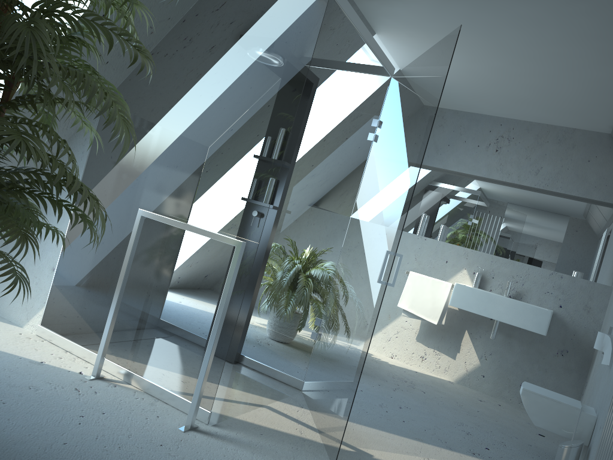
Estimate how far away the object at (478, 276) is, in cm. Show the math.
Edges: (480, 267), (474, 288)
Real size ≈ 19.4 cm
Size in the image = sqrt((480 - 474)^2 + (288 - 267)^2) = 22 px
Focal length ≈ 530 px
Depth = focal length * real size / size in the image = 530 * 19.4 / 22 = 467.4 cm
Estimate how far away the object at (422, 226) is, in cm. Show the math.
Edges: (427, 214), (418, 235)
Real size ≈ 22.8 cm
Size in the image = sqrt((427 - 418)^2 + (235 - 214)^2) = 23 px
Depth = focal length * real size / size in the image = 530 * 22.8 / 23 = 525.4 cm
